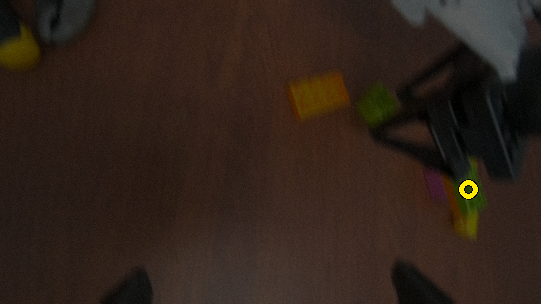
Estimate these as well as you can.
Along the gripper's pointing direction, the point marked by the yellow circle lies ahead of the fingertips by 16.8cm.
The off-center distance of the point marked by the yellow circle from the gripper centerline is 22.1cm right.
